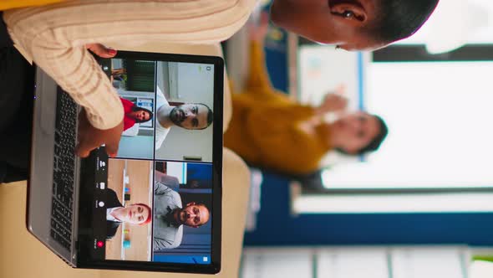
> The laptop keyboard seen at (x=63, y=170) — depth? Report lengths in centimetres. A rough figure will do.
~189 cm
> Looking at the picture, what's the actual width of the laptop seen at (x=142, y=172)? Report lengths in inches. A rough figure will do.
~16 in
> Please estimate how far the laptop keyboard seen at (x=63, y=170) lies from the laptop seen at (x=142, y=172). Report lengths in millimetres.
~149 mm
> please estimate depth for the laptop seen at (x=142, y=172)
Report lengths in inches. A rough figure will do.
~75 in
